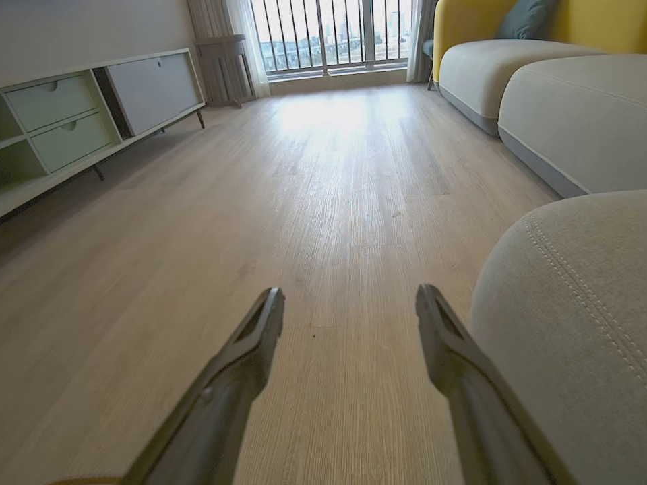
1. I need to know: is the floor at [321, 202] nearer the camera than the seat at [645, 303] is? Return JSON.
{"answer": false}
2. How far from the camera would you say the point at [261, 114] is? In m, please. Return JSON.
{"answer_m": 2.558}
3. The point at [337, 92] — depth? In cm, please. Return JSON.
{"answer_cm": 292.0}
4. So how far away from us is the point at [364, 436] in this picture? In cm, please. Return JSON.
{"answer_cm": 49.4}
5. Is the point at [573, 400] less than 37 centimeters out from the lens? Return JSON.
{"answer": true}
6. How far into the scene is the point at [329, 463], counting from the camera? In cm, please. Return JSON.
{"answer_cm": 47.2}
